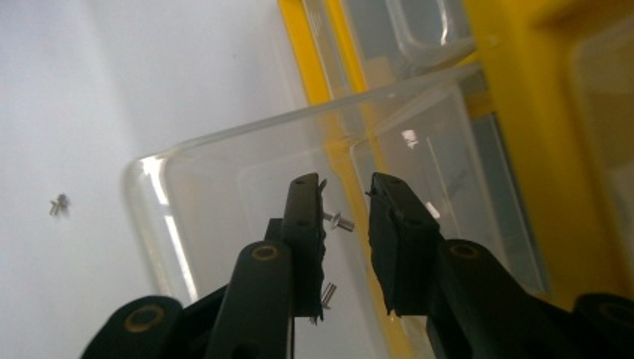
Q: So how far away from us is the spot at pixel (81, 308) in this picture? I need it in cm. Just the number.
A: 25.1
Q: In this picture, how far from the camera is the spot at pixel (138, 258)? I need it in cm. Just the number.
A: 25.5
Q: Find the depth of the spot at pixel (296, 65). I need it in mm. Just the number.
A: 268
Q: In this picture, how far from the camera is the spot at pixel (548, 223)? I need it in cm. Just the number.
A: 6.4
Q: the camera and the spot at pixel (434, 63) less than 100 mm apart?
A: Yep
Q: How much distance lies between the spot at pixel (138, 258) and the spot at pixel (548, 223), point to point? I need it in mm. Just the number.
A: 272
